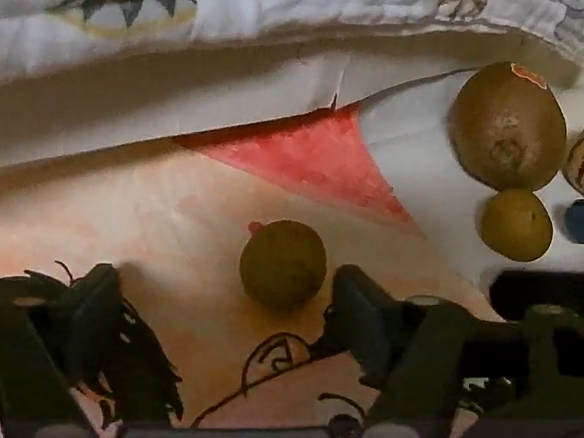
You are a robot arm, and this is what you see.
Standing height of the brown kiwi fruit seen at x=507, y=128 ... 4.6 cm
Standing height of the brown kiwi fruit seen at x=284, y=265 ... 2.0 cm
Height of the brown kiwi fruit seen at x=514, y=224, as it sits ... 2.3 cm
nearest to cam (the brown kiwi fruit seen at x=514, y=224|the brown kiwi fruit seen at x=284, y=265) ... The brown kiwi fruit seen at x=284, y=265
